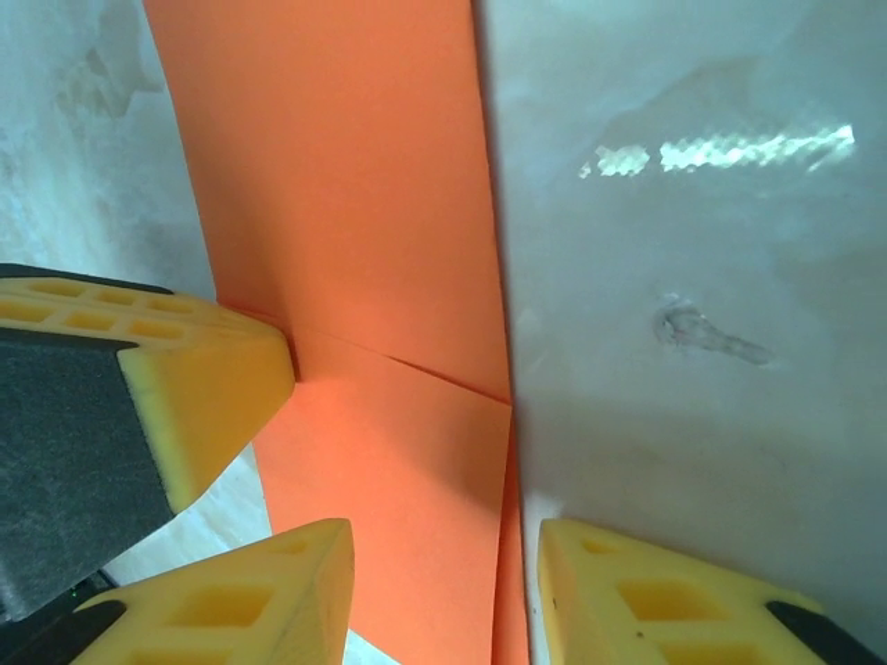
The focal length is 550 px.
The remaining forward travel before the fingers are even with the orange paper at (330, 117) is four centimetres.
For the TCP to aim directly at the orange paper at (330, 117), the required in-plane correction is two centimetres left and seven centimetres up.
